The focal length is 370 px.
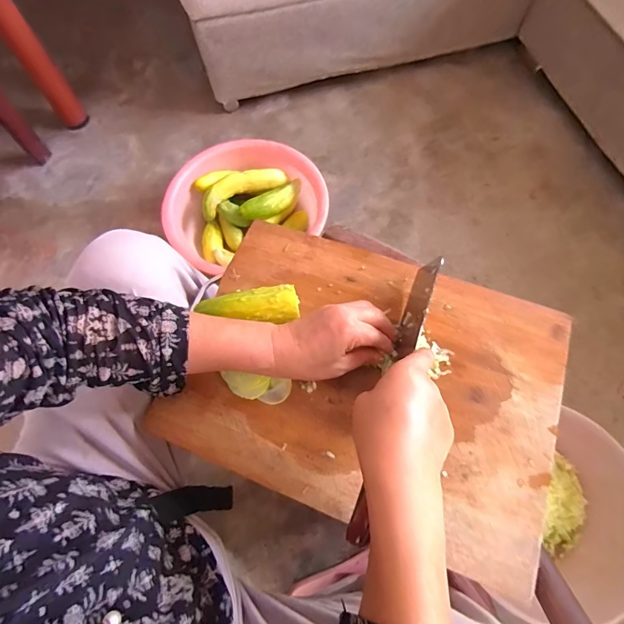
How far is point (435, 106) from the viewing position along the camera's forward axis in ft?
3.61

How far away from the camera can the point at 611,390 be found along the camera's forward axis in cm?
78.1

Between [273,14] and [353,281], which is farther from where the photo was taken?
[273,14]

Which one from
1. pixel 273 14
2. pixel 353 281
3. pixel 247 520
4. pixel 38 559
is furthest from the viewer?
pixel 273 14

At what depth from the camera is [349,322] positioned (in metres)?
0.34

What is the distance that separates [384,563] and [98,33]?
1.48 m

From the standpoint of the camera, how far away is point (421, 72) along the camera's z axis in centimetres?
114.0

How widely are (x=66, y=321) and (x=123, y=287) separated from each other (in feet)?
0.28

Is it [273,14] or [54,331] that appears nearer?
[54,331]

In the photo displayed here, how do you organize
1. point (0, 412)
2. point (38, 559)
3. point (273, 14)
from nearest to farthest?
point (38, 559) → point (0, 412) → point (273, 14)

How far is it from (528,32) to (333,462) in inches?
53.51

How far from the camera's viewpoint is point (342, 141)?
106.6 cm

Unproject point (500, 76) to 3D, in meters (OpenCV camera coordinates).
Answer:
(0.573, -0.716, 1.136)

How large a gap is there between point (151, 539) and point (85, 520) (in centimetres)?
7.1

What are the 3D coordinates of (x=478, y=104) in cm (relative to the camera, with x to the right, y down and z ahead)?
(48.5, -60.5, 109.3)

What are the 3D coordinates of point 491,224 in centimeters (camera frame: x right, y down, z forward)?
(45.2, -22.0, 93.9)

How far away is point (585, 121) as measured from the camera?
3.406ft

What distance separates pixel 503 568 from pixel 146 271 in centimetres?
44.7

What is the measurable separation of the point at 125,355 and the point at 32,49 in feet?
3.29

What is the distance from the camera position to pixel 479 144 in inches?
40.54

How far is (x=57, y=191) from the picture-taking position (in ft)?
3.31

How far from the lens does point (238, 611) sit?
1.161ft
